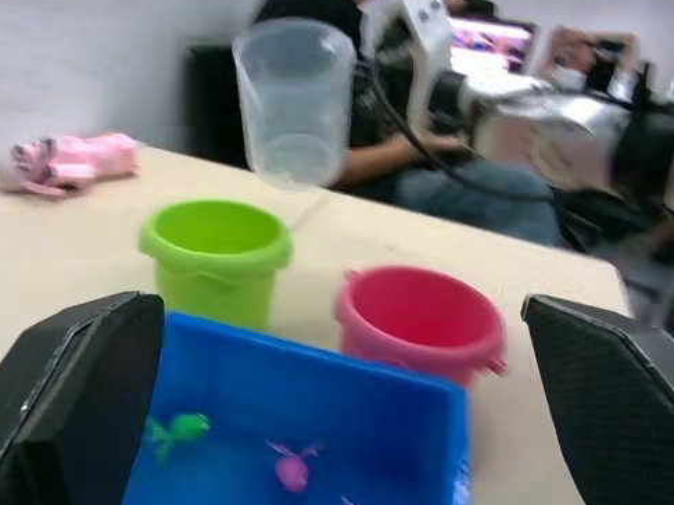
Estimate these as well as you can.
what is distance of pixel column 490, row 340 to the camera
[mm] 334
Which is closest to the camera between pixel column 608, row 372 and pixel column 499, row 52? pixel column 608, row 372
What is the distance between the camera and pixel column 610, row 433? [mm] 73
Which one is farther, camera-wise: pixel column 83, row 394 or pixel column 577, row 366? pixel column 577, row 366
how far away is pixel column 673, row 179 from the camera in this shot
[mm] 321
